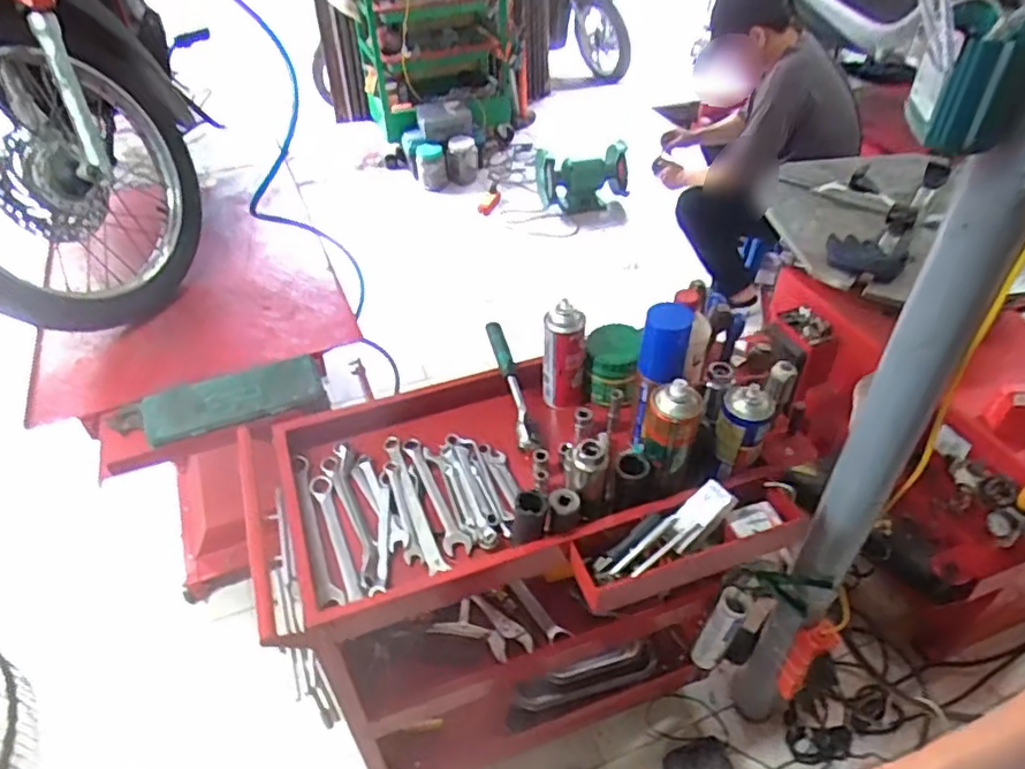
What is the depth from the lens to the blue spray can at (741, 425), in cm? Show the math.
Edge pixels: (752, 383), (727, 476)
Actual span across the line of sight ≈ 13.1 cm
Apparent span = √((752 − 727)² + (476 − 383)²) = 96 px
Focal length ≈ 700 px
Distance = focal length × actual span ÷ apparent span = 700 × 13.1 ÷ 96 = 95.5 cm
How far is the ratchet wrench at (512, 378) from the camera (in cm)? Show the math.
Edge pixels: (491, 321), (530, 450)
Actual span across the line of sight ≈ 21.3 cm
Apparent span = √((530 − 491)² + (450 − 321)²) = 135 px
Distance = focal length × actual span ÷ apparent span = 700 × 21.3 ÷ 135 = 110.4 cm
